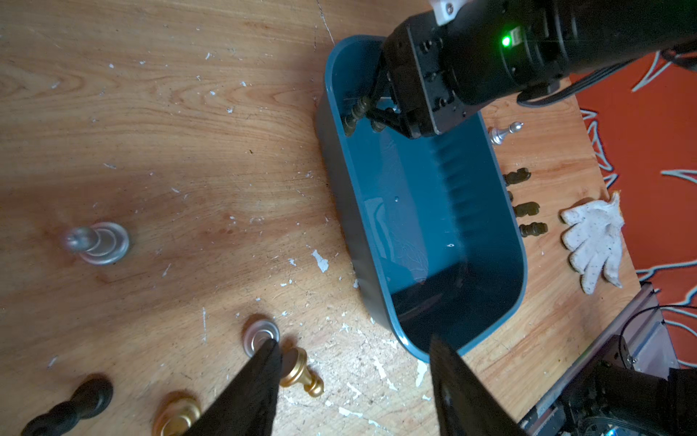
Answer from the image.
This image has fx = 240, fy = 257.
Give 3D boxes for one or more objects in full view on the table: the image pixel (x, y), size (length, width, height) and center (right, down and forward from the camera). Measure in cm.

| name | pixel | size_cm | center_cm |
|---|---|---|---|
| silver chess piece | [99, 243] | [2.2, 1.9, 3.8] | [-14.4, 1.3, 14.4] |

